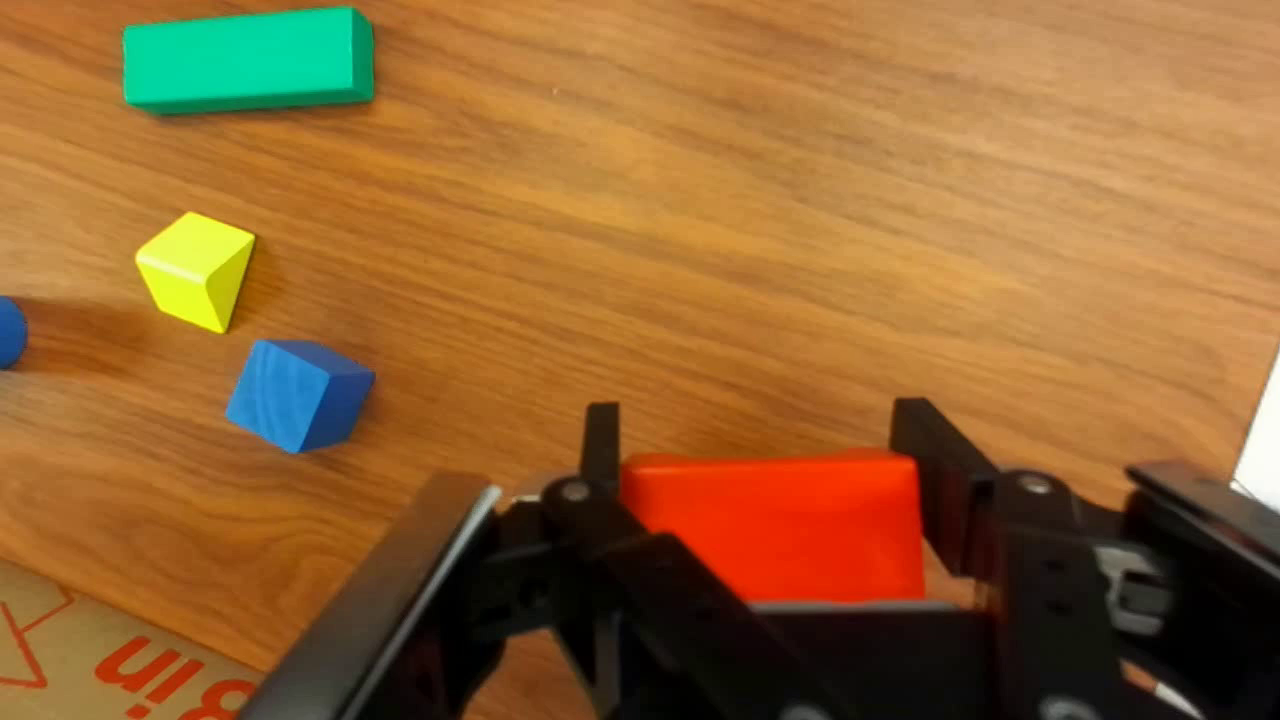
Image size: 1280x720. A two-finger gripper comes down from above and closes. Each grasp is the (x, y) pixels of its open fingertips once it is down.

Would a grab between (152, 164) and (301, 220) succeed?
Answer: No

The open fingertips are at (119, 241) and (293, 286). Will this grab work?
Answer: Yes

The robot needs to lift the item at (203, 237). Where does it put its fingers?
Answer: [[122, 240], [283, 302]]

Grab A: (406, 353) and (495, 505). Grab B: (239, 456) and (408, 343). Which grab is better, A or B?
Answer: B

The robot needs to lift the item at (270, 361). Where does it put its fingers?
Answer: [[271, 323], [370, 459]]

